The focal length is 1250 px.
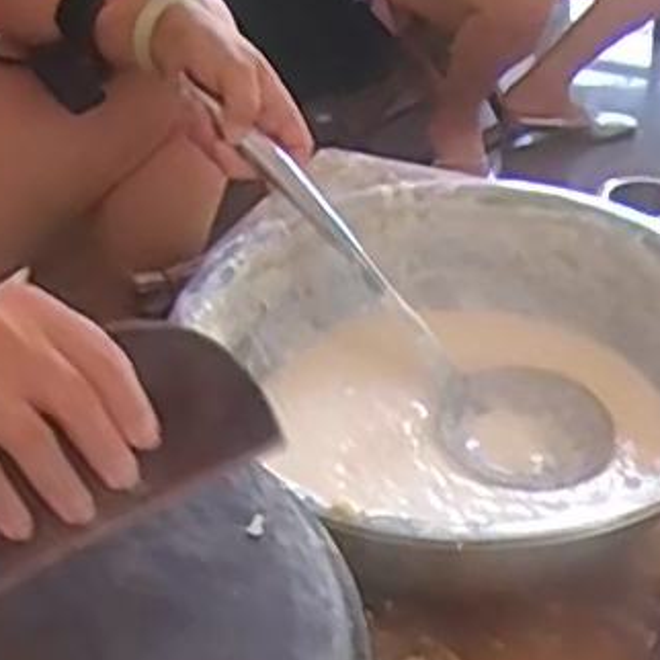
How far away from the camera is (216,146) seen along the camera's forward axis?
2.813ft

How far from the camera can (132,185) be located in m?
1.056

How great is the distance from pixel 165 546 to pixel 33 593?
0.062m

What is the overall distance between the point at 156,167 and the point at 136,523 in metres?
0.528

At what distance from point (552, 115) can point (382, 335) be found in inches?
64.15

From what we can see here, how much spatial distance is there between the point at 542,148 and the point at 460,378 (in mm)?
1664

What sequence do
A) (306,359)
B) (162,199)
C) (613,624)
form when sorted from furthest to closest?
1. (162,199)
2. (306,359)
3. (613,624)

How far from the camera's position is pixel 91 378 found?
53.2 centimetres

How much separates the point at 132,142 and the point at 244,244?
7.53 inches

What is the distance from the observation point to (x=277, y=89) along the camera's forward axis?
863 millimetres

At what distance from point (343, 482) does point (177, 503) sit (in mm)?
250

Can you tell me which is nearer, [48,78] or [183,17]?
[183,17]

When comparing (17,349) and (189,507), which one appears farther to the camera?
(189,507)

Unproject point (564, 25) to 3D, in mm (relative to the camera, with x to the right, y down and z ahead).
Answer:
(423, -548, 2215)

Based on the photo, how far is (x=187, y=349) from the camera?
55.2cm

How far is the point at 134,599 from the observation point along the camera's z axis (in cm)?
54.7

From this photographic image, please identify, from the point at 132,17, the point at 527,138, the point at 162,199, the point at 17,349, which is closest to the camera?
the point at 17,349

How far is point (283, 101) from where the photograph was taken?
859mm

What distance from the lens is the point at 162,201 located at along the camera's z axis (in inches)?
42.75

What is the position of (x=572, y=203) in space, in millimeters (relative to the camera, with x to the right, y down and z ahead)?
(173, -90, 884)

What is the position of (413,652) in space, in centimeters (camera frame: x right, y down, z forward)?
(4.6, 17.9, 71.3)

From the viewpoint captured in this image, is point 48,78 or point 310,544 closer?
point 310,544

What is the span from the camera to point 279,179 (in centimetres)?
87.9
